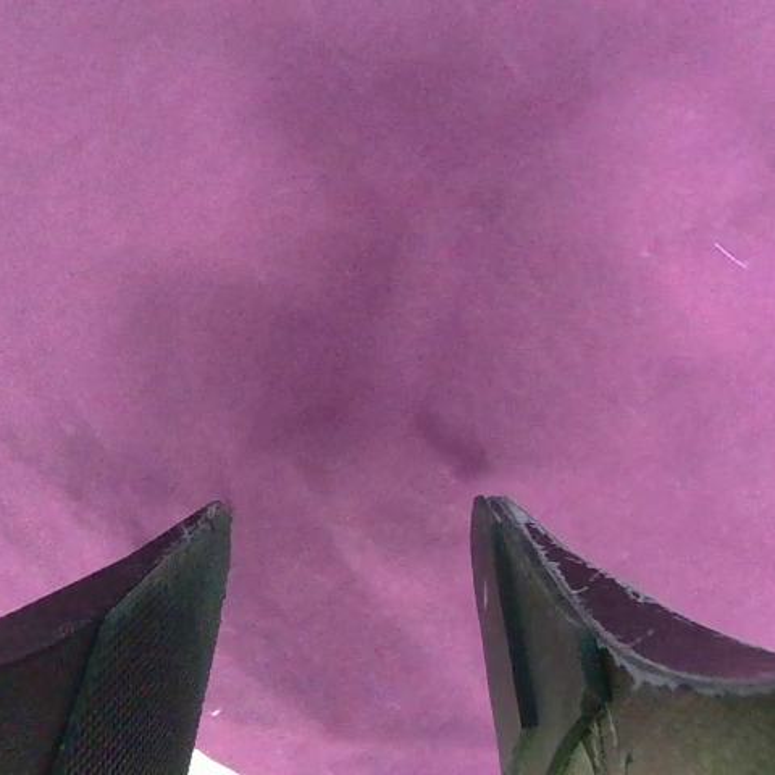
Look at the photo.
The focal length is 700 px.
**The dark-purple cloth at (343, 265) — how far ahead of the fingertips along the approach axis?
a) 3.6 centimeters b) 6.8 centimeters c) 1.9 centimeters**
a

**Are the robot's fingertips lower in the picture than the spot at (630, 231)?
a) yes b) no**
a

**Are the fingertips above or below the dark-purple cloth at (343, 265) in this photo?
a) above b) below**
b

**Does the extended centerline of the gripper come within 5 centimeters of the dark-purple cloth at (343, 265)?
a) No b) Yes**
b

